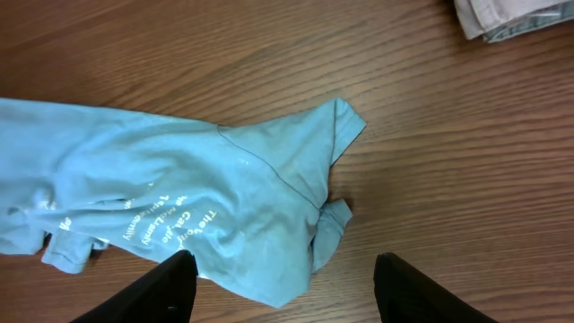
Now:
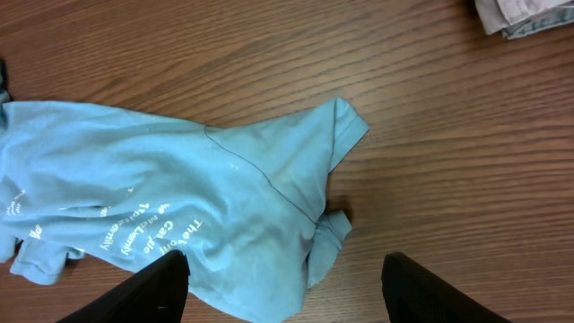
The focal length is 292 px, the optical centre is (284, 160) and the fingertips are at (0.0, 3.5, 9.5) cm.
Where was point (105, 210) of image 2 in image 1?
[129, 202]
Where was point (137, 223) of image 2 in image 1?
[157, 214]
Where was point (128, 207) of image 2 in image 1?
[150, 199]
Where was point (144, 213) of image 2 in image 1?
[163, 206]
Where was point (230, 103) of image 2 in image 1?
[240, 104]
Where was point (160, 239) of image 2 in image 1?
[179, 228]
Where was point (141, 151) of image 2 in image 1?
[159, 149]
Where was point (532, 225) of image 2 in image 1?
[516, 210]
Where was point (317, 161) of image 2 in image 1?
[319, 155]
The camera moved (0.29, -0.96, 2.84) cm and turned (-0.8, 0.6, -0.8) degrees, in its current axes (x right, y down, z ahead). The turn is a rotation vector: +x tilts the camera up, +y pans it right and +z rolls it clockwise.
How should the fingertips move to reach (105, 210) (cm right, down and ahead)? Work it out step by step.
Same point in image 1: (129, 202)
Lens distortion: small
Corrected for the turn = (129, 202) rotated by (0.8, -0.6, 0.8) degrees = (125, 196)
Disparity in x = 125 - 105 = 20 px
Pixels from centre = 125 - 284 = -159 px
Depth = (focal length × move right - pixels from centre × move ahead) / disparity = (292 × 0.29 - (-159) × 2.84) / 20 = (84.68 - (-451.56)) / 20 = 536.24 / 20 = 26.8 cm
Right of the camera ≈ -16.6 cm
Down from the camera ≈ 4.7 cm
Offset = (right, down, depth) - fingertips = (-16.6, 4.7, 26.8) - (0.0, 3.5, 9.5) = (-16.6, 1.2, 17.3) cm
If I closed now, would that point be between the fingertips? no
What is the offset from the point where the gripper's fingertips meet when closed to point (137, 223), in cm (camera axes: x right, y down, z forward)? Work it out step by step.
Same point in image 1: (157, 214)
Lens distortion: small
Corrected for the turn = (157, 214) rotated by (0.8, -0.6, 0.8) degrees = (153, 208)
Disparity in x = 153 - 137 = 16 px
Pixels from centre = 153 - 284 = -131 px
Depth = (focal length × move right - pixels from centre × move ahead) / disparity = (292 × 0.29 - (-131) × 2.84) / 16 = (84.68 - (-372.04)) / 16 = 456.72 / 16 = 28.5 cm
Right of the camera ≈ -14.4 cm
Down from the camera ≈ 6.3 cm
Offset = (right, down, depth) - fingertips = (-14.4, 6.3, 28.5) - (0.0, 3.5, 9.5) = (-14.4, 2.8, 19.0) cm
If I closed now, would that point be between the fingertips? no
